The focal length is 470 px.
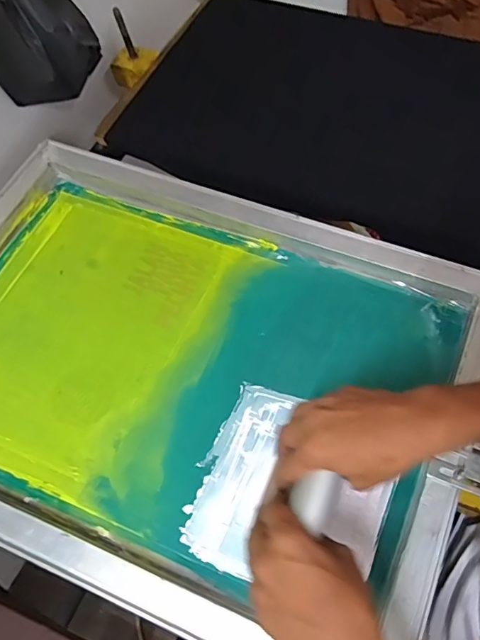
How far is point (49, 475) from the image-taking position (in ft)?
1.71

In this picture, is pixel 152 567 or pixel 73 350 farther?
pixel 73 350

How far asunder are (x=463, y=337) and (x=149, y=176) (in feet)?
1.49

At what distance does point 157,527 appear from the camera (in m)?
0.47

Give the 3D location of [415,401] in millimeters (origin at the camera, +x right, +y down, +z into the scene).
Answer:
(130, 63, 322)

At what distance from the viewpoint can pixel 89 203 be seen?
2.299 ft

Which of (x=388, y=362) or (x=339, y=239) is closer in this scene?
(x=388, y=362)

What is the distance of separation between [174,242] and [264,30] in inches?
18.07

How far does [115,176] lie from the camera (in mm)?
687

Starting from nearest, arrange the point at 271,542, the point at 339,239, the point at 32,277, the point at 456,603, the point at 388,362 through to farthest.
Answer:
the point at 271,542, the point at 456,603, the point at 388,362, the point at 339,239, the point at 32,277

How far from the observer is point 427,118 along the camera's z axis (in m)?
0.80

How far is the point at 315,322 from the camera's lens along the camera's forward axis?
0.56 meters

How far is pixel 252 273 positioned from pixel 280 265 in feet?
0.12

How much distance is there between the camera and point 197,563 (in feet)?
1.48

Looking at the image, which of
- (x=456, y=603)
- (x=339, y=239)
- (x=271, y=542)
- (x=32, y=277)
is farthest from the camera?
(x=32, y=277)

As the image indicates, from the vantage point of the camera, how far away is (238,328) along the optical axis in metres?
0.57

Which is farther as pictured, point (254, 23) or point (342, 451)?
point (254, 23)

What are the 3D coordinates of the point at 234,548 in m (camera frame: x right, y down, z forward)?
(-0.001, 0.230, 0.450)

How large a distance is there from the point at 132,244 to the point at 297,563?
47.6 centimetres

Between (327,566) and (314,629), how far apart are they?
0.04m

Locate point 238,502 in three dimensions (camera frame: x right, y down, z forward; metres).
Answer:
(0.004, 0.191, 0.470)

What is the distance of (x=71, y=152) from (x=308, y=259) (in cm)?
36.9

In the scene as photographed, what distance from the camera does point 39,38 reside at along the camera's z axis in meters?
0.72
